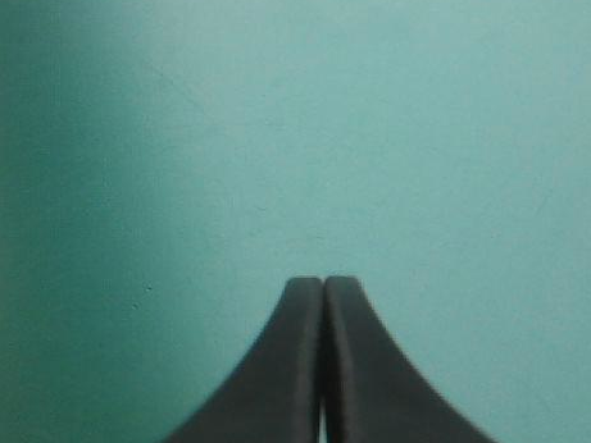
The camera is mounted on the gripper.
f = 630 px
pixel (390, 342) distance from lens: 9.4cm
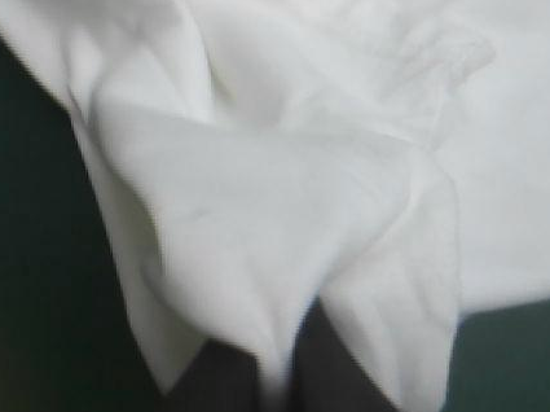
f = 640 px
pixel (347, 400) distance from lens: 8.2cm
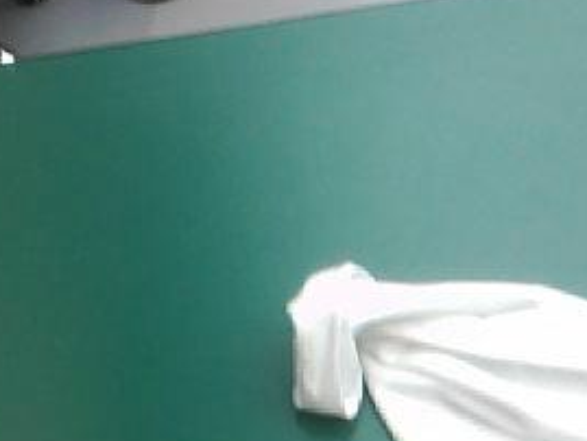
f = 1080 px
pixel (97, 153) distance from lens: 63.3cm
